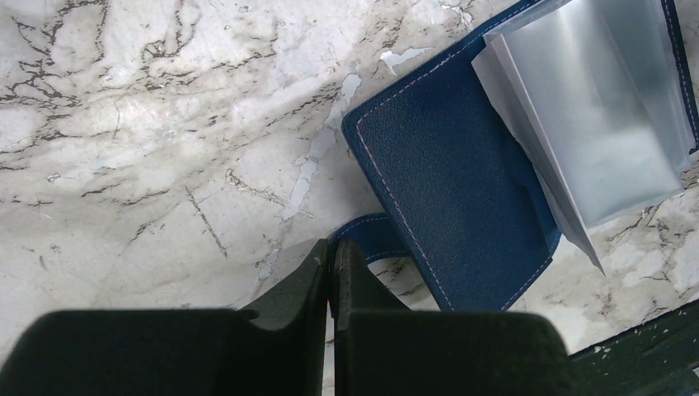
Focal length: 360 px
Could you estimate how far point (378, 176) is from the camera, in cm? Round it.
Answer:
Depth: 12 cm.
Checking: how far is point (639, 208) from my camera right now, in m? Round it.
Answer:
That's 0.15 m.
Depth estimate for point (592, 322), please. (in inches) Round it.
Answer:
Estimated at 8 in.
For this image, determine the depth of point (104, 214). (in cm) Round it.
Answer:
13 cm from the camera.
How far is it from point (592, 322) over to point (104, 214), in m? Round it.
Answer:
About 0.24 m.
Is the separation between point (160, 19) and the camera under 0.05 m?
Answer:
no
